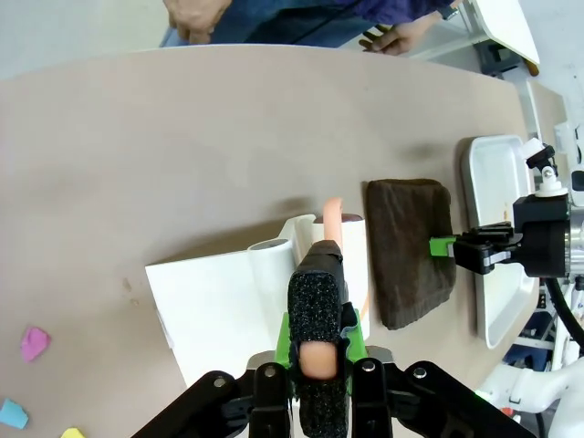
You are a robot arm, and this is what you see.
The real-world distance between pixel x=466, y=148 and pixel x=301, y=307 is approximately 470 millimetres.
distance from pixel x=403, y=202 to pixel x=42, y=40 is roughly 1222 millimetres
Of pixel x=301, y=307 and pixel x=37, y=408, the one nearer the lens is pixel x=301, y=307.
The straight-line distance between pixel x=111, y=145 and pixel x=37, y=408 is 204 millimetres.
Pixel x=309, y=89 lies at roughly 298 millimetres from the camera.
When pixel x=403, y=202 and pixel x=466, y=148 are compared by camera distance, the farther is pixel x=466, y=148.
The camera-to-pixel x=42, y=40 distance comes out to 770 millimetres.
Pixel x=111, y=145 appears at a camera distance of 203 millimetres.
